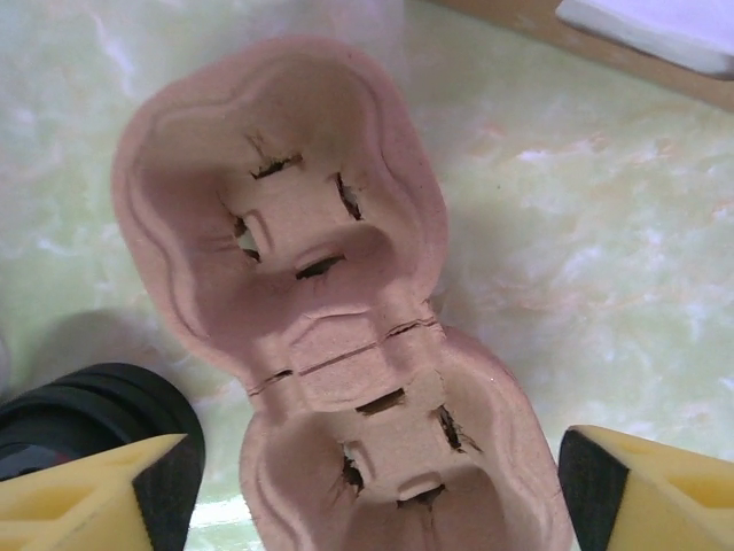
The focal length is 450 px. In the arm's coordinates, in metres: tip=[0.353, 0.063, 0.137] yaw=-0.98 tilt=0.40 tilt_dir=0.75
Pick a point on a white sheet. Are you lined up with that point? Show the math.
White sheet: pixel (660, 21)
Where the gripper would land: (388, 378)
Error right in the picture ≈ 0.110 m
Error up in the picture ≈ 0.133 m
Picture right, in the arm's axes = (cos(yaw), sin(yaw)) = (cos(-0.98), sin(-0.98)) = (0.557, -0.830)
Picture up, in the arm's axes = (-sin(yaw), cos(yaw)) = (0.830, 0.557)
Move = error right × picture right + error up × picture up = 0.110 × (0.557, -0.830) + 0.133 × (0.830, 0.557) = (0.172, -0.017) m
New position = tip + move = (0.353, 0.063) + (0.172, -0.017) = (0.525, 0.046) m
Distance to move = √(0.172² + (-0.017)²) = 0.173 m
Lined up (within 0.02 m)? 0.173 ≥ 0.02, so no
